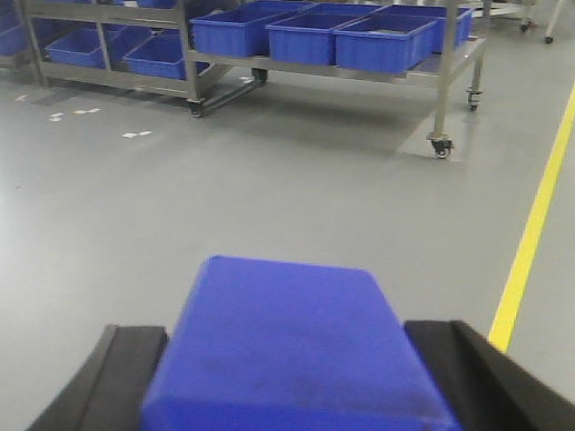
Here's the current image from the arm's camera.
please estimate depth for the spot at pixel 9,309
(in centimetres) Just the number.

178.2

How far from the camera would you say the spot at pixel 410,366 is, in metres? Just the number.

0.089

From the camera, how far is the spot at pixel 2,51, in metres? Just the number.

3.735

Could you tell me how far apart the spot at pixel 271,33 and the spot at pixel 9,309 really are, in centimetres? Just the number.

167.4

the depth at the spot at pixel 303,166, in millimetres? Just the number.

2557

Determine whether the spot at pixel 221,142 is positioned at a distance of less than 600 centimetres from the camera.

yep

